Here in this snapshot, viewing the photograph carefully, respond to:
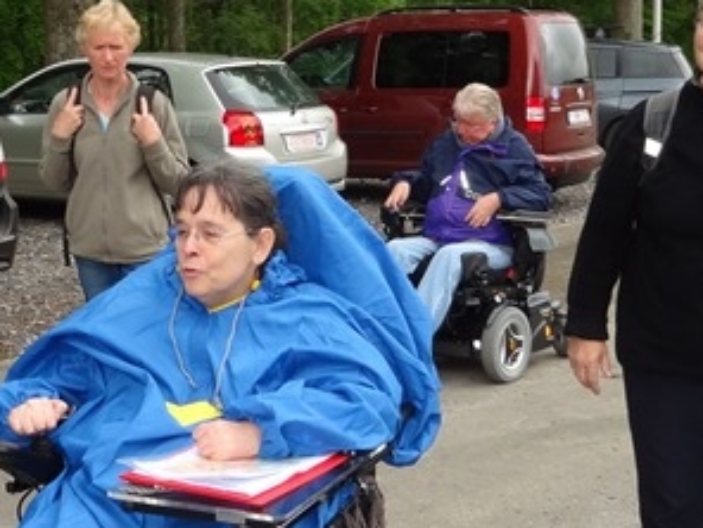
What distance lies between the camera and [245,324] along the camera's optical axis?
111 inches

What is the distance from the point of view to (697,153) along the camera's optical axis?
10.8 feet

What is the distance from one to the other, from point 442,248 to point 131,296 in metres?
3.88

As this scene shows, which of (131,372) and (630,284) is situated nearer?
(131,372)

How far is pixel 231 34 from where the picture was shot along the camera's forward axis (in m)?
25.1

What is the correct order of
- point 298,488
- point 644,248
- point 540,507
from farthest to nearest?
point 540,507 > point 644,248 > point 298,488

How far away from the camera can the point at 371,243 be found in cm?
300

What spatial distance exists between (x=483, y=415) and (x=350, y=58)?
26.9 feet

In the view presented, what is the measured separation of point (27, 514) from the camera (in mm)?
2639

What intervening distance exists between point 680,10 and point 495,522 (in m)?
28.6

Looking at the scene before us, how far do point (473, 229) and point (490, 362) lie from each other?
0.70 metres

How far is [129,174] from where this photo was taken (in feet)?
17.1

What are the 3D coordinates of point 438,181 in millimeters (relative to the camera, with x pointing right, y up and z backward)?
(460, 431, -6911)

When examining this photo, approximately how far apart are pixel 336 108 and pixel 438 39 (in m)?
1.35

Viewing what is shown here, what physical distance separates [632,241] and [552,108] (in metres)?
9.29

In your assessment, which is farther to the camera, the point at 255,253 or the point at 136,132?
the point at 136,132

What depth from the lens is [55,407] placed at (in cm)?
275

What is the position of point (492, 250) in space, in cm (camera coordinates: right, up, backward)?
(74, 7, -676)

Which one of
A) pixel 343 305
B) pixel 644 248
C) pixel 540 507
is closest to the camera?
pixel 343 305

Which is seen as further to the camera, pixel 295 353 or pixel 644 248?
pixel 644 248

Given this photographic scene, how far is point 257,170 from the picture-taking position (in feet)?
9.58

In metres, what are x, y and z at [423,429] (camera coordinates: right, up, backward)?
(0.16, -0.37, -2.92)

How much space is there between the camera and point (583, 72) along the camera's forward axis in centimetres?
1327
